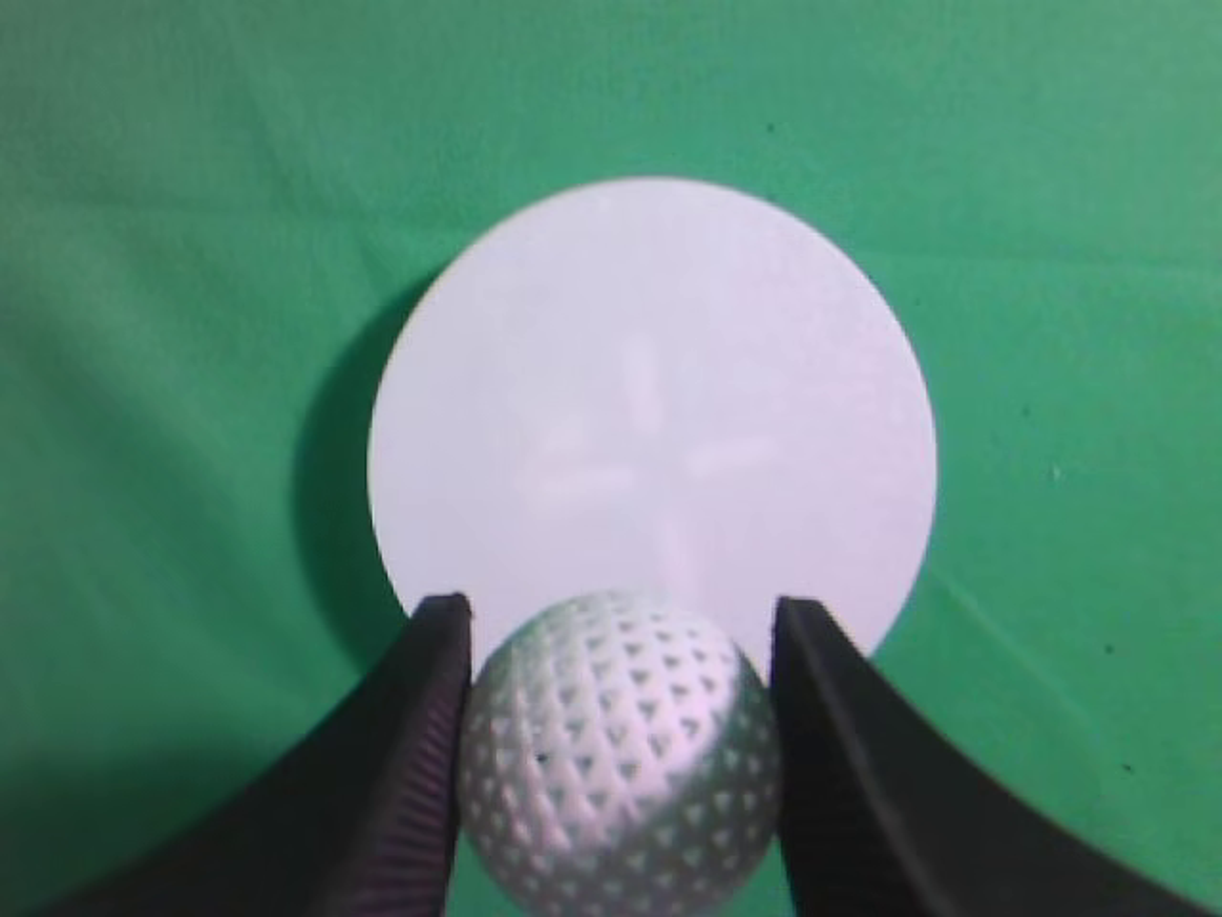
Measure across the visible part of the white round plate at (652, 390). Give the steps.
Physical size ≈ 11.8 cm
Edges: (373, 421), (933, 428)
Size in pixels = √((933 - 373)² + (428 - 421)²) = 560 px
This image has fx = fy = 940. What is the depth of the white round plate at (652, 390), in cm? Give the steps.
Distance = focal length · physical size / size in pixels = 940 · 11.8 / 560 = 19.8 cm
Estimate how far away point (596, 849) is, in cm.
9.2
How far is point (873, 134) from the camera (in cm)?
20.6
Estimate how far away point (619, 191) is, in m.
0.199
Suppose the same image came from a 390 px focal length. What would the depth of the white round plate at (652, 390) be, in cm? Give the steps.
Distance = focal length · physical size / size in pixels = 390 · 11.8 / 560 = 8.2 cm
